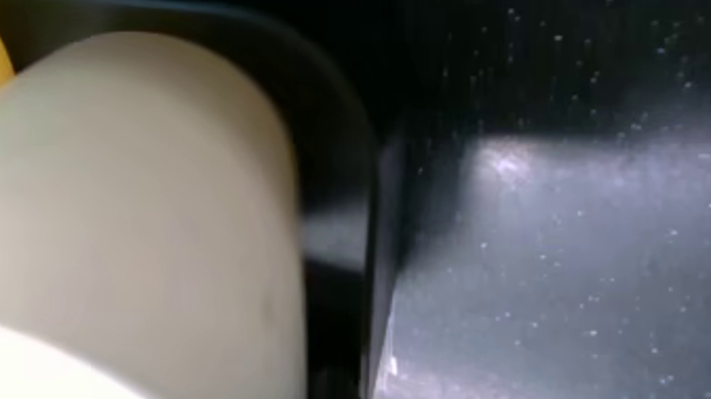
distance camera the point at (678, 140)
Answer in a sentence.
In this image, the depth of the point at (678, 140) is roughly 11.7 cm.
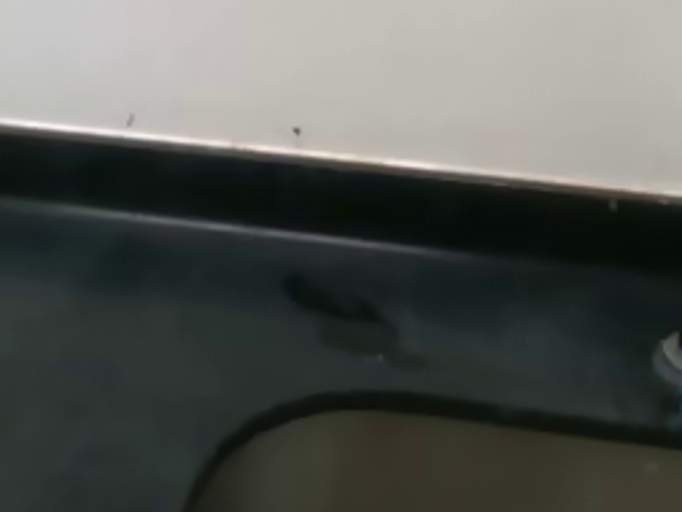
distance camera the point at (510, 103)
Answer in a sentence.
In this image, the depth of the point at (510, 103) is roughly 49.4 cm.
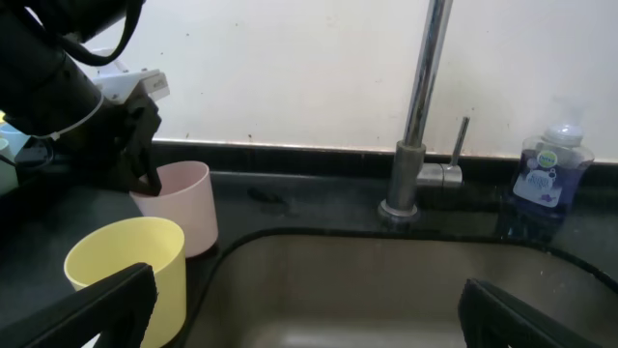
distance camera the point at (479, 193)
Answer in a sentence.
In this image, the depth of the point at (479, 193) is roughly 49.2 cm.
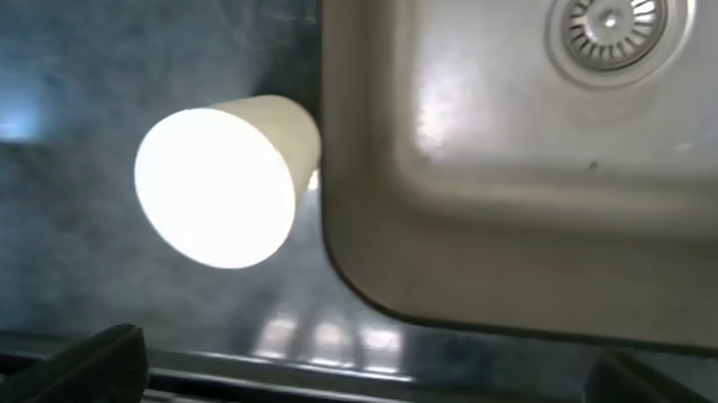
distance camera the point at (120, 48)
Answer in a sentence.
In this image, the depth of the point at (120, 48) is roughly 27.3 cm.
